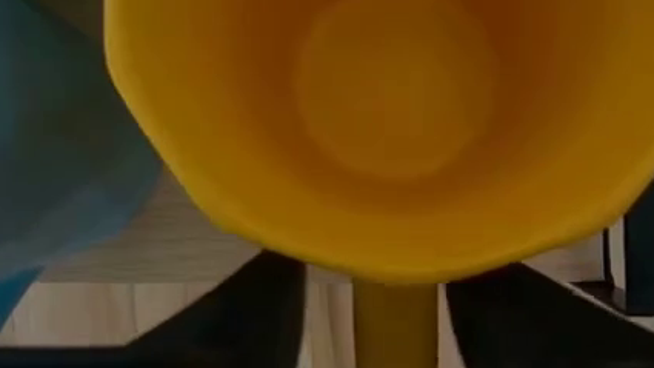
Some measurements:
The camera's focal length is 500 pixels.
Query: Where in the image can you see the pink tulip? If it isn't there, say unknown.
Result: unknown
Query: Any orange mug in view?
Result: yes
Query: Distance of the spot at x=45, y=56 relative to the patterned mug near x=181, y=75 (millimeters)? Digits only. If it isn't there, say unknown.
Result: unknown
